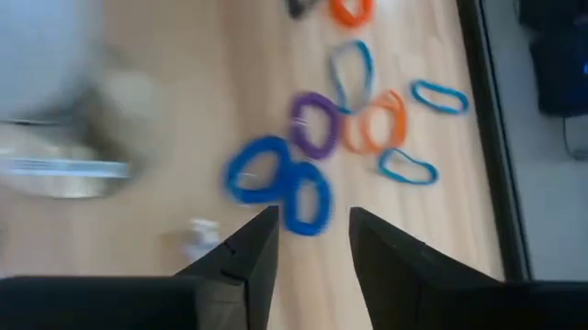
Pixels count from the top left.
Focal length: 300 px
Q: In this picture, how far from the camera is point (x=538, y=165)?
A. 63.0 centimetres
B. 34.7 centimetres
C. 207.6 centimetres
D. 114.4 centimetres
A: B. 34.7 centimetres
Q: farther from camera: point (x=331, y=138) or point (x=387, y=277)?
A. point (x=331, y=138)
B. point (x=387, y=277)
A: A. point (x=331, y=138)
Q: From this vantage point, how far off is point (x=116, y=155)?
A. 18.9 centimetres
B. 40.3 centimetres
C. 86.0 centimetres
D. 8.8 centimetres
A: A. 18.9 centimetres
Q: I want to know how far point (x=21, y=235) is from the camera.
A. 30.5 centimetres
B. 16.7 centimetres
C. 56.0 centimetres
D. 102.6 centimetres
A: B. 16.7 centimetres
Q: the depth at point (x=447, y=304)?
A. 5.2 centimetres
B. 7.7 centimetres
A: A. 5.2 centimetres
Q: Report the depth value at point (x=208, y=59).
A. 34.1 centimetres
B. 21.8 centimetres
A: B. 21.8 centimetres
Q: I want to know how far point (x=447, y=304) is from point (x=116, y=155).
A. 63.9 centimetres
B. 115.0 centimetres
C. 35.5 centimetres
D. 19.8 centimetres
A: D. 19.8 centimetres
